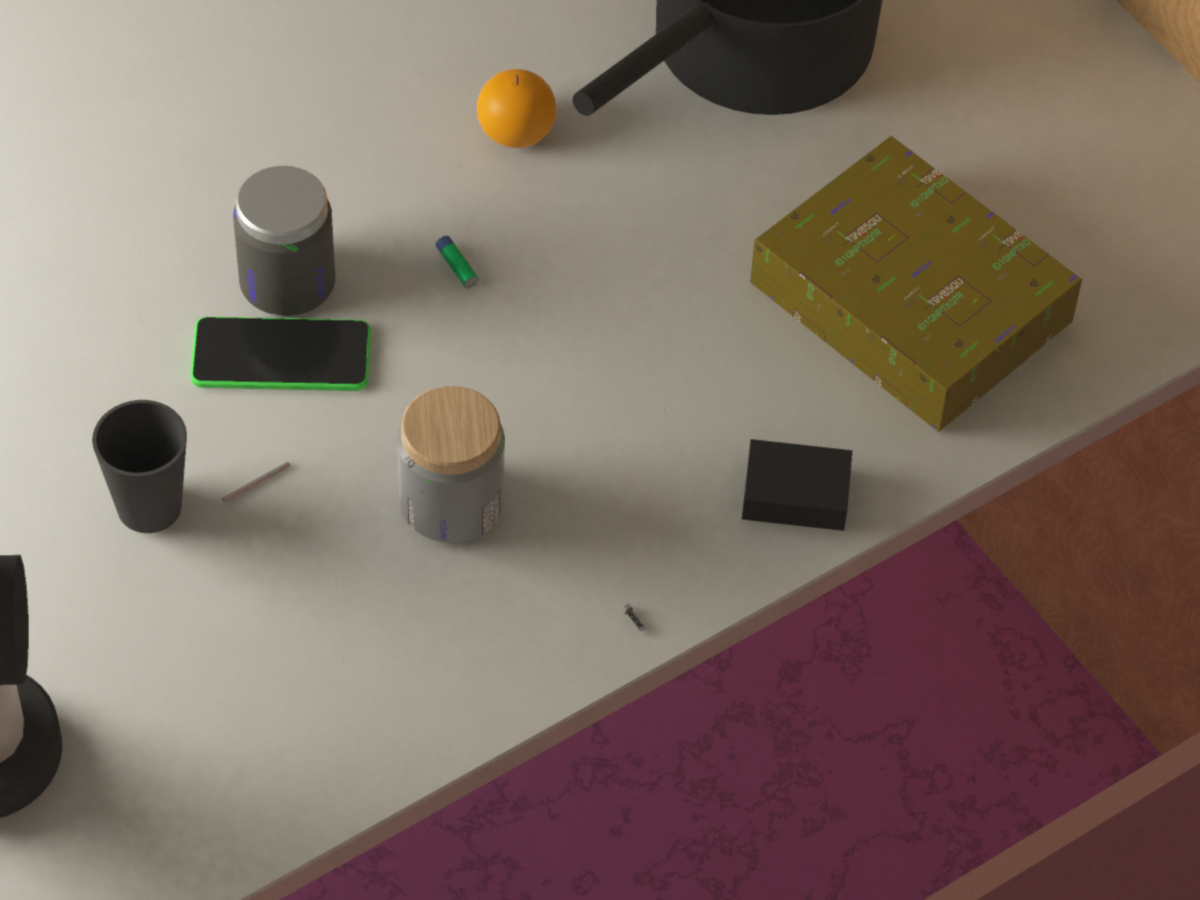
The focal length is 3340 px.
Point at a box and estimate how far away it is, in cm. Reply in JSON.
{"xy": [797, 485], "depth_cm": 262.8}
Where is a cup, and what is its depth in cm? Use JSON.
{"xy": [143, 462], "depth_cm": 262.6}
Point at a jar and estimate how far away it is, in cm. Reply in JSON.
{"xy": [451, 464], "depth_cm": 253.6}
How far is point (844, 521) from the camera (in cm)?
262.7
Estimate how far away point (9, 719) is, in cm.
242.7
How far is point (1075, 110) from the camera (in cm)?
290.5
